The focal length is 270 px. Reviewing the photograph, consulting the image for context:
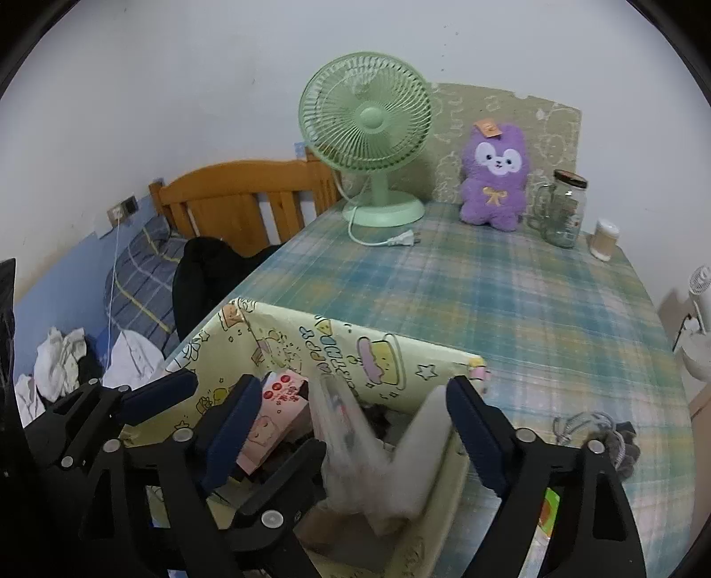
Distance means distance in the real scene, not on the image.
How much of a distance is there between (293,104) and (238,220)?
0.441 metres

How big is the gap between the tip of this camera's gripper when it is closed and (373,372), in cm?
5.8

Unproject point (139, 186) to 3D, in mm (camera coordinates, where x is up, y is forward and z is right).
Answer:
(562, 907, -1009)

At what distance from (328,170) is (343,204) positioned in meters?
0.099

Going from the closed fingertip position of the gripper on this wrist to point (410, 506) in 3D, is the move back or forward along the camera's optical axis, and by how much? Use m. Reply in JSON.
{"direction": "back", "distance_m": 0.031}

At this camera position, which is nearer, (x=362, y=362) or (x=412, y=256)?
(x=362, y=362)

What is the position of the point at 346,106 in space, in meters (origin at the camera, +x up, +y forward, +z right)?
(0.300, 0.333, -0.010)

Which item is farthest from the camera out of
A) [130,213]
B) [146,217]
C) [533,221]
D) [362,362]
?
[146,217]

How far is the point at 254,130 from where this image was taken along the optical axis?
62.5 centimetres

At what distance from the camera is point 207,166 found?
0.752 m

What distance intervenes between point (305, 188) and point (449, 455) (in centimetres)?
69.5

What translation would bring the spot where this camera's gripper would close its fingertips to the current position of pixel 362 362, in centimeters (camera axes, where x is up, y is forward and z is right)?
(-0.2, 5.4, 0.5)

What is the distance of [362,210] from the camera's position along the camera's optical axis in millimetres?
522

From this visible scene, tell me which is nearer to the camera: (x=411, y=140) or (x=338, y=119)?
(x=338, y=119)

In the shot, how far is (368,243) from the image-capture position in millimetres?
451

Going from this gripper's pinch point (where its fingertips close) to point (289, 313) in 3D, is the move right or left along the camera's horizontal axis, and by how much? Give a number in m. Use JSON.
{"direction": "left", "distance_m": 0.047}

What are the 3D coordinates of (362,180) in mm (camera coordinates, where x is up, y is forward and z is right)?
(309, 628, 23)

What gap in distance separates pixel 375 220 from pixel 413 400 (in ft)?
1.293

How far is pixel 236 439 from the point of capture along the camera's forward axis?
0.081m

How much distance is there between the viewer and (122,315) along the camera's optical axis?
0.687 m

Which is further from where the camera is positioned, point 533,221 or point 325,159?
point 533,221

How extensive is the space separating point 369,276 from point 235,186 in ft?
2.086

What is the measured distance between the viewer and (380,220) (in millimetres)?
503

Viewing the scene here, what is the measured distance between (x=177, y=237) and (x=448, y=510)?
1221 millimetres

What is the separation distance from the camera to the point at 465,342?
27.8 centimetres

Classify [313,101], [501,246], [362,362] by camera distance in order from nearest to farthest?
[362,362] < [313,101] < [501,246]

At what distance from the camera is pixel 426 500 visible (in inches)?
4.01
